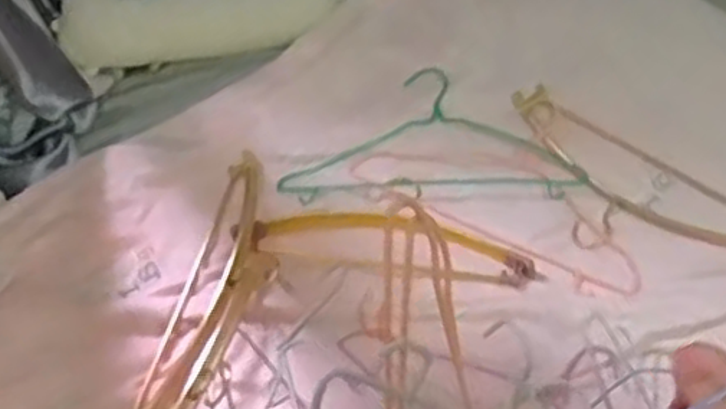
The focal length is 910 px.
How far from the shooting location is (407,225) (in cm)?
106.4

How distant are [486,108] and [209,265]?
1.288 ft

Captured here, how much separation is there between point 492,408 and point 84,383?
46.1 centimetres

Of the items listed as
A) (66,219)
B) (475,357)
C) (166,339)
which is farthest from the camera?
(66,219)

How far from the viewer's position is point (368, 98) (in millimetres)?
1165

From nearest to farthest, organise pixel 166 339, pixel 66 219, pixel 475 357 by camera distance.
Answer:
pixel 475 357 → pixel 166 339 → pixel 66 219

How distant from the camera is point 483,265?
40.62 inches

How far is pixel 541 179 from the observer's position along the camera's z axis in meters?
1.066

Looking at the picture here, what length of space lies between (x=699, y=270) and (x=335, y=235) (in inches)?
16.52

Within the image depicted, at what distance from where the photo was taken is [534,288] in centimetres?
100.4

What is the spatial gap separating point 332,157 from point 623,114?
0.366 m

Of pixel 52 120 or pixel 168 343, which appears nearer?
pixel 168 343

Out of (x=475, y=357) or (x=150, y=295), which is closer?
(x=475, y=357)

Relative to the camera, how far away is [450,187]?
108.4cm

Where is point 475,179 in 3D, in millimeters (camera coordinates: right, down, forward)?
(138, -31, 1117)

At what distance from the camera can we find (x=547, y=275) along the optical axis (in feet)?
3.305

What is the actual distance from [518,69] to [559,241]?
0.262m

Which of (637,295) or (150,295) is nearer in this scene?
(637,295)

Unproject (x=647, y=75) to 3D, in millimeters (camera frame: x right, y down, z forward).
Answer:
(355, -161, 1115)

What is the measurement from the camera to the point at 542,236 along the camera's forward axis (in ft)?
3.379

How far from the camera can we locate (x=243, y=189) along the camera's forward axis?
3.699 ft

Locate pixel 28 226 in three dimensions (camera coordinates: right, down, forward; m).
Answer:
(-0.408, 0.028, 1.156)

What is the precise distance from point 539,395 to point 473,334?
0.324ft
